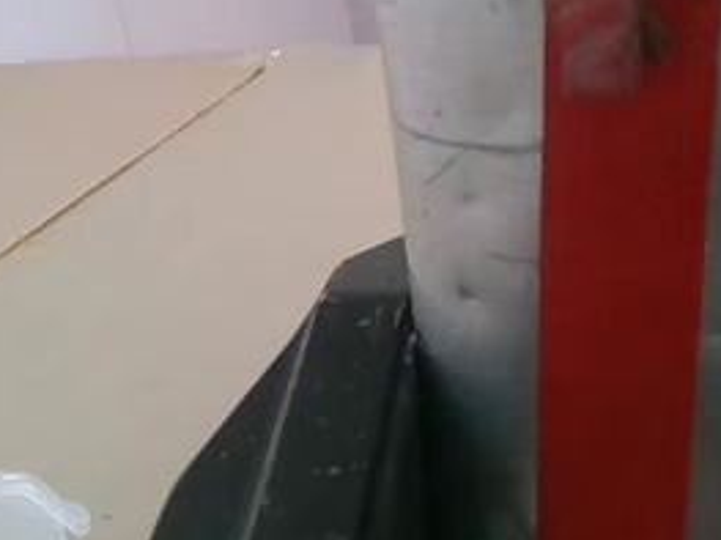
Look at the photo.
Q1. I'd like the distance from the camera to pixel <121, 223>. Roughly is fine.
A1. 461 mm

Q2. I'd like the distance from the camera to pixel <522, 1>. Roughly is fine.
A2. 59 mm

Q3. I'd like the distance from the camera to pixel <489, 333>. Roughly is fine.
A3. 68 mm

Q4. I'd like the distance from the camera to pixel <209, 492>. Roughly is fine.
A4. 69 mm

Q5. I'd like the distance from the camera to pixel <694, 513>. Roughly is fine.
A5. 65 mm

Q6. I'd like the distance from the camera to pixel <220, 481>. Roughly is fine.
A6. 69 mm

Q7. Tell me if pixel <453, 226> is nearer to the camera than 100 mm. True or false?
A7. true

